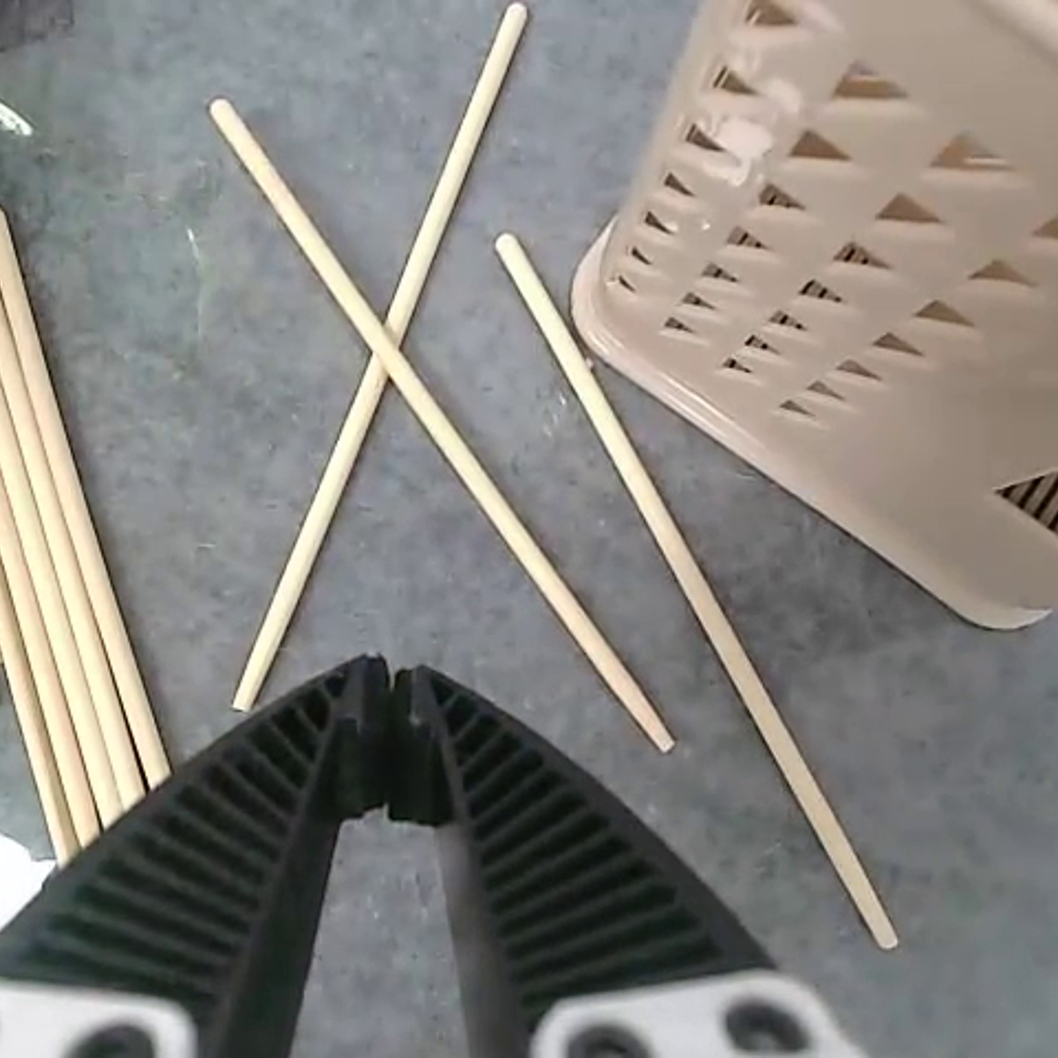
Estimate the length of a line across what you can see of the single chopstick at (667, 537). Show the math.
True span ~ 19.8 cm
Endpoints: (502, 234), (892, 948)
Apparent span = sqrt((892 - 502)**2 + (948 - 234)**2) = 814 px
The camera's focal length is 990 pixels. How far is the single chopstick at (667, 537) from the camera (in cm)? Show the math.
Distance from the camera = focal length * true span / apparent span = 990 * 19.8 / 814 = 24.1 cm
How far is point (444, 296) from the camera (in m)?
0.256
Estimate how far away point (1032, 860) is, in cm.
24.2
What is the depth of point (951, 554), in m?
0.233
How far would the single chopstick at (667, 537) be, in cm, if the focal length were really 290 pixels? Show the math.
Distance from the camera = focal length * true span / apparent span = 290 * 19.8 / 814 = 7.1 cm
